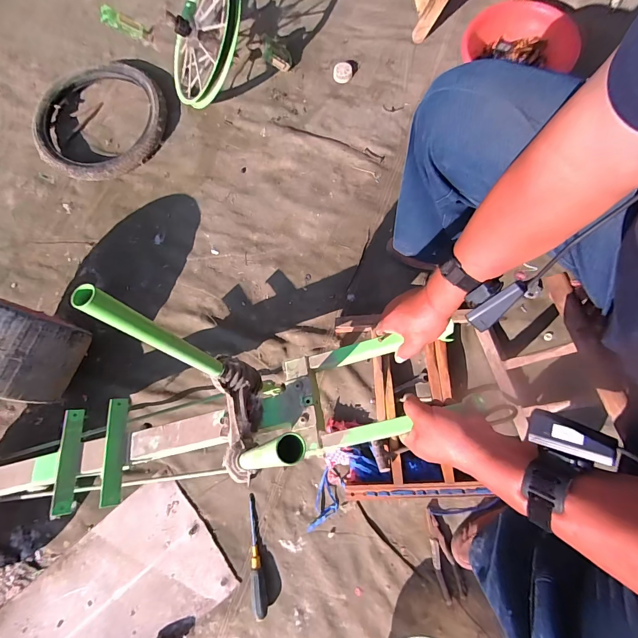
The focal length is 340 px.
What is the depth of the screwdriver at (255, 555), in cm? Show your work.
Edge pixels: (252, 493), (259, 620)
Physical span parallel to the image plane ≈ 27.1 cm
Span in pixels = sqrt((259 - 252)^2 + (620 - 493)^2) = 127 px
Depth = focal length * physical span / span in pixels = 340 * 27.1 / 127 = 72.6 cm
